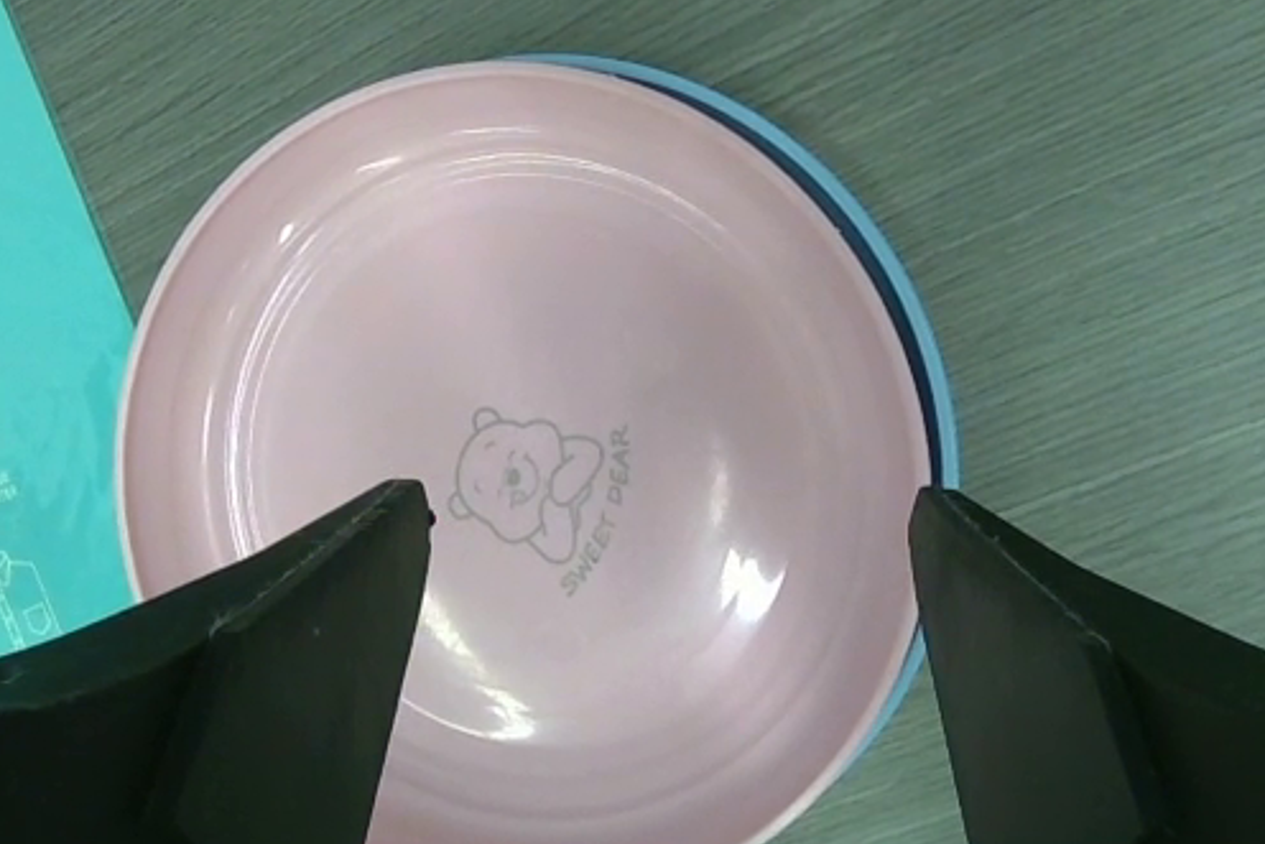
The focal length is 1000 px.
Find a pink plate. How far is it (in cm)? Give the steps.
Position in the image: (516, 286)
Opposite edges: (269, 143), (809, 801)
Apparent span = √((809 − 269)² + (801 − 143)²) = 851 px
True span ≈ 19.3 cm
Distance = focal length × true span ÷ apparent span = 1000 × 19.3 ÷ 851 = 22.7 cm
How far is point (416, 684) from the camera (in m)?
0.26
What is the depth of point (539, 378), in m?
0.25
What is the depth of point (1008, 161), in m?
0.24
